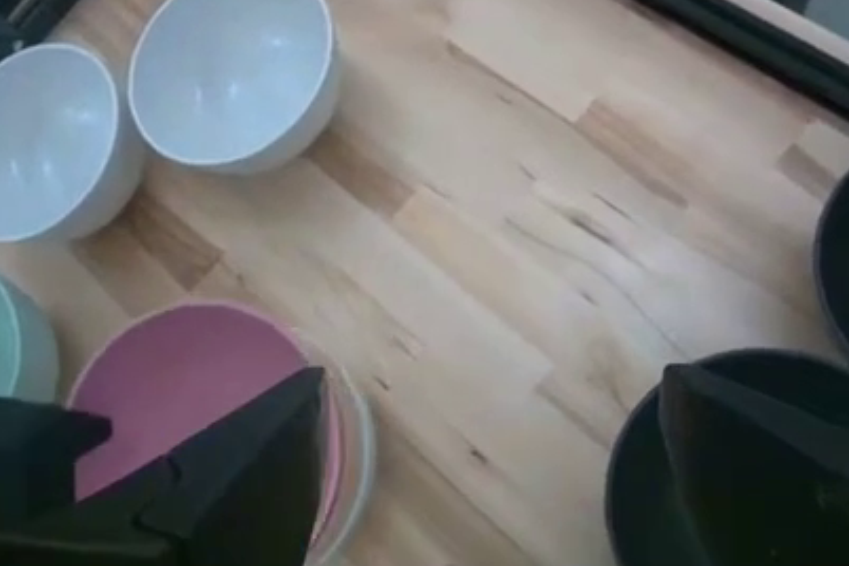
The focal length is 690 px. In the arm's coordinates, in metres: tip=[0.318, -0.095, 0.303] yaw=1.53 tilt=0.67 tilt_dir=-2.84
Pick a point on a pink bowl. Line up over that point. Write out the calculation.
Pink bowl: pixel (138, 387)
Where the gripper would land: (585, 441)
Error right in the image ≈ -0.232 m
Error up in the image ≈ 0.027 m
Image right, in the arm's axes = (cos(yaw), sin(yaw)) = (cos(1.53), sin(1.53)) = (0.041, 0.999)
Image up, in the arm's axes = (-sin(yaw), cos(yaw)) = (-0.999, 0.041)
Move = error right * image right + error up * image up = -0.232 * (0.041, 0.999) + 0.027 * (-0.999, 0.041) = (-0.036, -0.231) m
New position = tip + move = (0.318, -0.095) + (-0.036, -0.231) = (0.282, -0.326) m
Distance to move = sqrt((-0.036)^2 + (-0.231)^2) = 0.234 m
Lined up already (within 0.02 m)? 0.234 >= 0.02, so no
